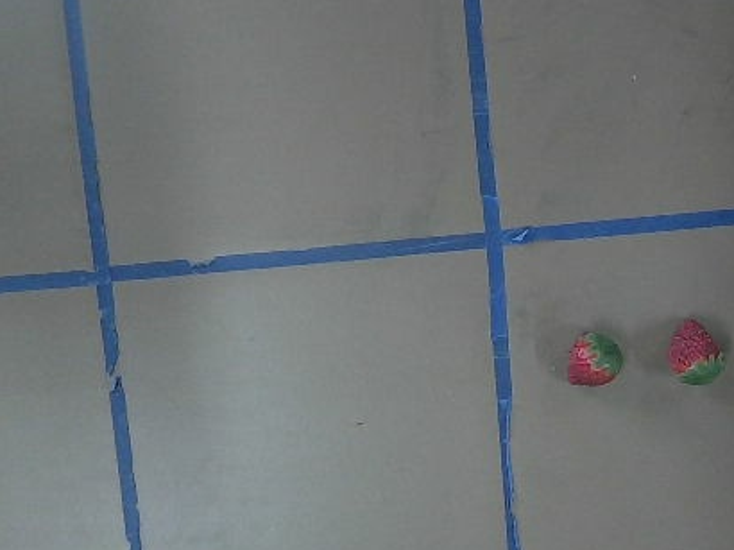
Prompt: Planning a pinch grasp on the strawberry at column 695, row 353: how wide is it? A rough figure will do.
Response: 3cm

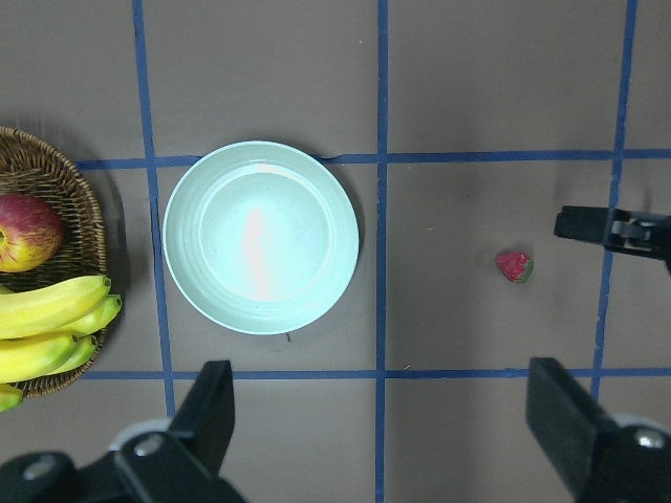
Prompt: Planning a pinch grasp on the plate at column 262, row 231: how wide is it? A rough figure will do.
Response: 20cm

